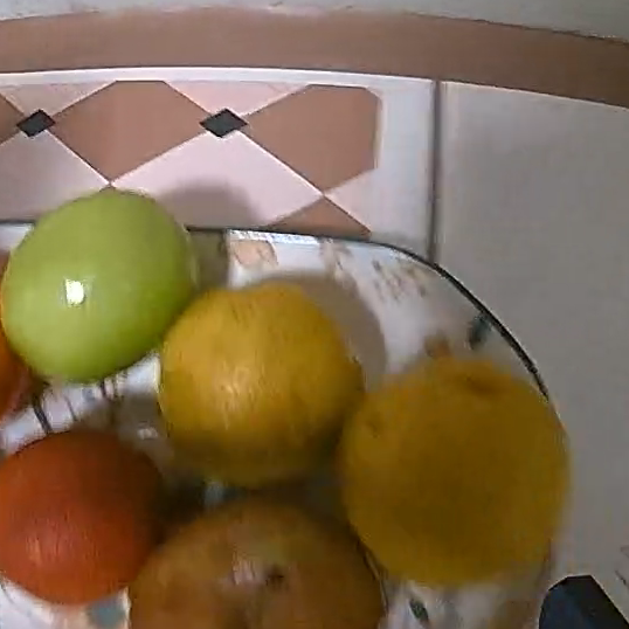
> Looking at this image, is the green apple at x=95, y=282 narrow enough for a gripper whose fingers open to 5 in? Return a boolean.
true
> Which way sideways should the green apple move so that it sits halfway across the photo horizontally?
right
